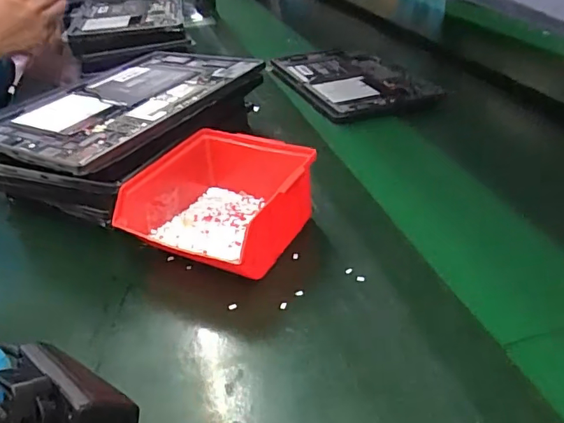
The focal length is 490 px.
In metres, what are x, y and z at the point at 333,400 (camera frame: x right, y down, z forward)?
(0.031, 0.114, 0.297)

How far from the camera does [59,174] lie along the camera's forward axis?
418mm

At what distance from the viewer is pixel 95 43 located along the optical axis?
73.3 cm

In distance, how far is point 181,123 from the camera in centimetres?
44.1

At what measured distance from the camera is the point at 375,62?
797 mm

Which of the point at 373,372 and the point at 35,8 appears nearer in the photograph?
the point at 373,372

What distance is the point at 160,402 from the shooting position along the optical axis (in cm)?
29.8

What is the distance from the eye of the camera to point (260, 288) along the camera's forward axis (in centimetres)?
37.7

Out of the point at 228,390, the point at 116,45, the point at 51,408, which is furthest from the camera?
the point at 116,45

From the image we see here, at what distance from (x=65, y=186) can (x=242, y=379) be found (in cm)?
23.3

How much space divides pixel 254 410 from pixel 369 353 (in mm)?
85

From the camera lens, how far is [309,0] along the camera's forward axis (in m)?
1.35

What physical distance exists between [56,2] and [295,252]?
20.94 inches

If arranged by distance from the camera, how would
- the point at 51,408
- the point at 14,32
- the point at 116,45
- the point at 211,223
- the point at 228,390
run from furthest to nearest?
the point at 116,45, the point at 14,32, the point at 211,223, the point at 228,390, the point at 51,408

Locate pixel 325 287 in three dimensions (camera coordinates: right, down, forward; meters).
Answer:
(0.033, 0.058, 0.375)

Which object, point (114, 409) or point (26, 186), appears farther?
point (26, 186)

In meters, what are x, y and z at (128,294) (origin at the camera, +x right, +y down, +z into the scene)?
(-0.119, 0.065, 0.382)

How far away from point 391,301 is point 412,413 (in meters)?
0.09

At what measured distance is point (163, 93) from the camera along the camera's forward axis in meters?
0.49

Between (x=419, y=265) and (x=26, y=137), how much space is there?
0.35 m

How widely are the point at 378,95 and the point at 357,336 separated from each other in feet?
1.39

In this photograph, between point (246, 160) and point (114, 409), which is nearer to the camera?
point (114, 409)

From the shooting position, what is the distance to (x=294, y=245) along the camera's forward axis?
16.29 inches
